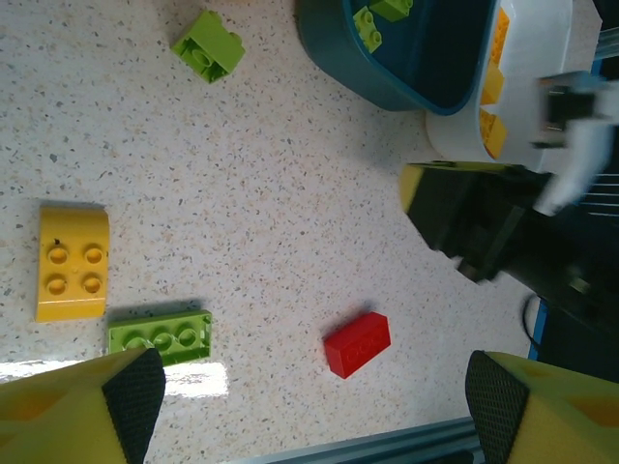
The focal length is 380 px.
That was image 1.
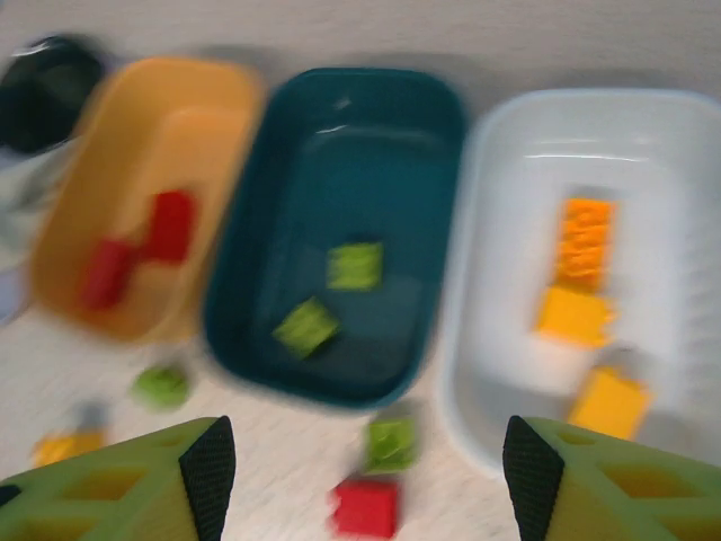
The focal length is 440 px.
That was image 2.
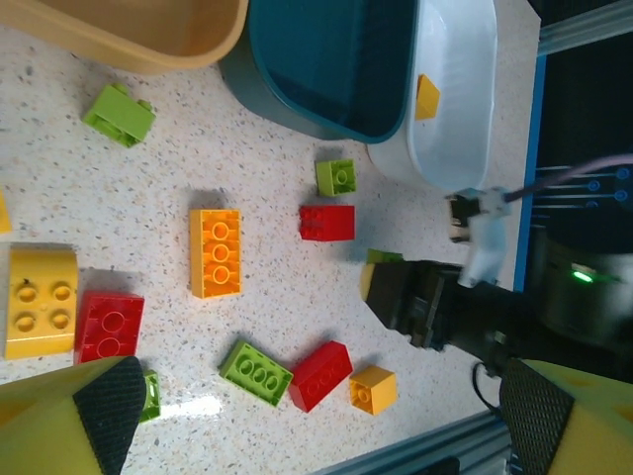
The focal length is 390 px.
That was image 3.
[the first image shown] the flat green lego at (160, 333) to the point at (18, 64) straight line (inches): 6.5
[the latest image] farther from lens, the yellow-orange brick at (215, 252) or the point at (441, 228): point at (441, 228)
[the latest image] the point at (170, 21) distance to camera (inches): 10.5
